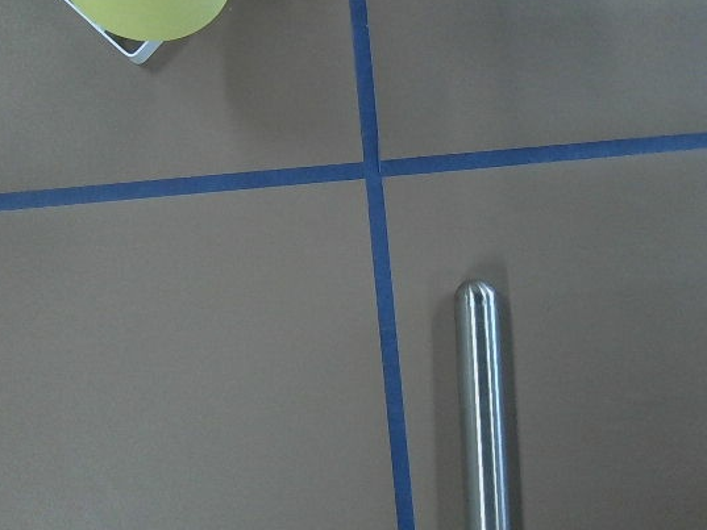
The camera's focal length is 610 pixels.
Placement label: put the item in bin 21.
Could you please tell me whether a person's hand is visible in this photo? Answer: No, there isn't one.
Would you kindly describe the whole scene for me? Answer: A plain grey-brown surface is divided by blue lines that cross near the upper middle of the view. A shiny metal rod with a rounded end lies at the lower right, running out of the bottom of the photo. At the upper left, part of a rounded yellow-green object can be seen with a white angled edge beneath it.
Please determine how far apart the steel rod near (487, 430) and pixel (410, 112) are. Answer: about 18.9 cm
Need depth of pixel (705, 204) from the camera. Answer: about 36.6 cm
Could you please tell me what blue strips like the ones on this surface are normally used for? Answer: Marking out areas or boundaries
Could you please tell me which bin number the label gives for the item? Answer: The label says the item should go in bin 21.
